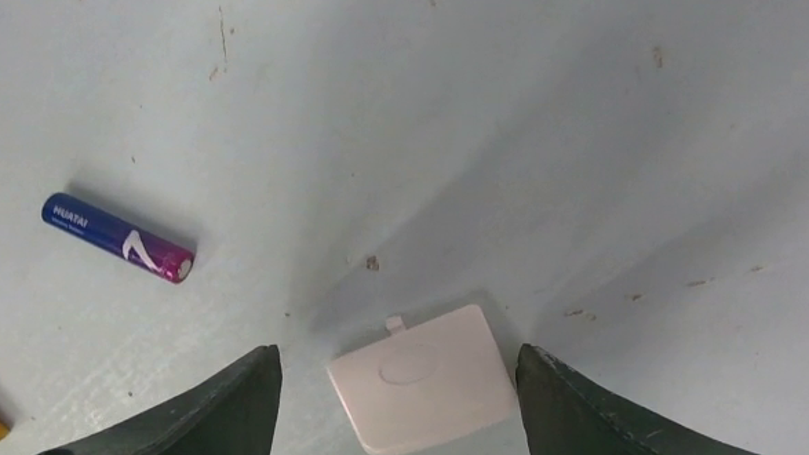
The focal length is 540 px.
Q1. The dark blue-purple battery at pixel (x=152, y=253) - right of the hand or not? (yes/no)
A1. No.

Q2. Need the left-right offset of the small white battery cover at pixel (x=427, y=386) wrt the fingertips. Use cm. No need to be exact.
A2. 1cm to the right.

